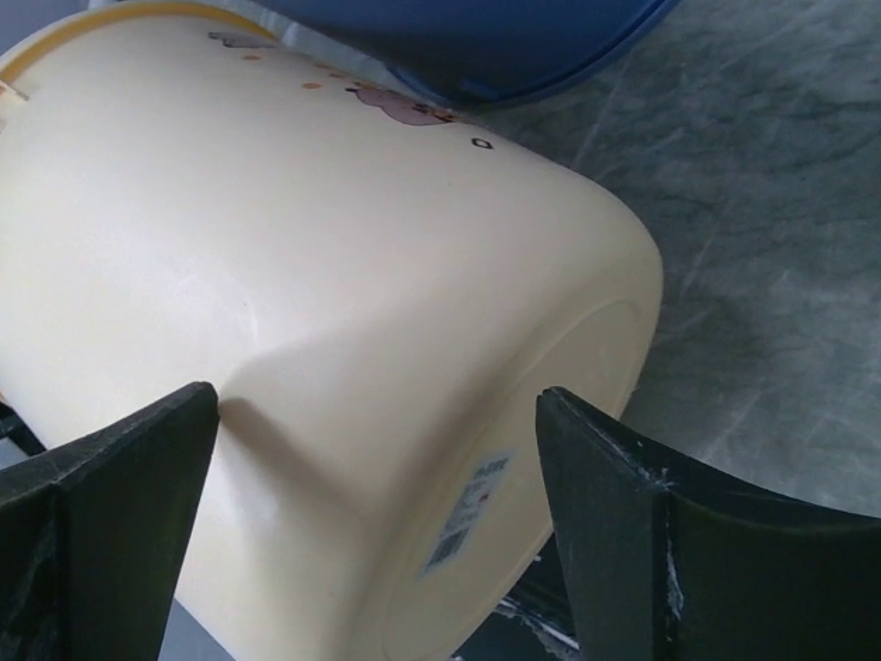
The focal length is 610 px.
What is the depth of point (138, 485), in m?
0.102
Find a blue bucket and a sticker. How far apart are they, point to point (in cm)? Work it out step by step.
Blue bucket: at (484, 44), depth ~ 27.5 cm
Sticker: at (488, 477), depth ~ 16.1 cm
Offset across the image ~ 16.6 cm
Depth offset = 27.5 - 16.1 = 11.4 cm
Straight-line distance = sqrt(offset across the image**2 + depth offset**2) = sqrt(16.6**2 + 11.4**2) = 20.1 cm
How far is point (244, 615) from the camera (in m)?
0.155
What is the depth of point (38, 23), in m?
0.672
